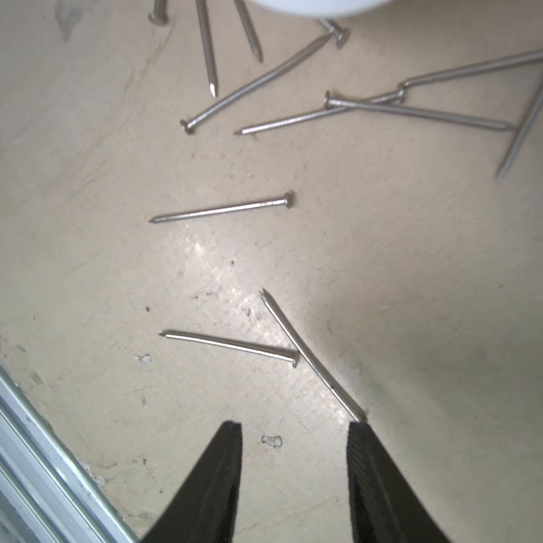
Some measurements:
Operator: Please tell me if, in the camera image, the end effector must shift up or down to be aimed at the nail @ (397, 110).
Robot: Up
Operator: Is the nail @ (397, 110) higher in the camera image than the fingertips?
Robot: Yes
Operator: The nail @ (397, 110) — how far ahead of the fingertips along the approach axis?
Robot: 0.077m
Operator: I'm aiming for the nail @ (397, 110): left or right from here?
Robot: Right
